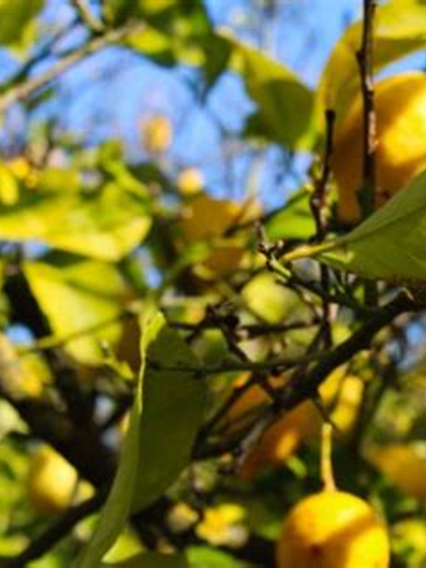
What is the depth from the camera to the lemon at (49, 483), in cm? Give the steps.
Edges: (47, 446), (47, 513)
Actual size across the view ≈ 9.6 cm
Size in the image = 513 - 446 = 67 px
Focal length ≈ 1130 px
Depth = focal length × actual size / size in the image = 1130 × 9.6 / 67 = 161.9 cm
